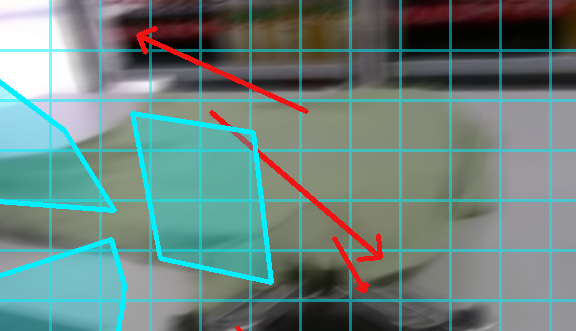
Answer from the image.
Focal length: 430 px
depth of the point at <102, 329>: 0.306 m
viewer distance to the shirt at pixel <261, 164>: 0.528 m
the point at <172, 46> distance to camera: 1.495 m
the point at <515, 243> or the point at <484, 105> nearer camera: The point at <515, 243>
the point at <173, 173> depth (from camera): 0.523 m
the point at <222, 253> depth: 0.354 m
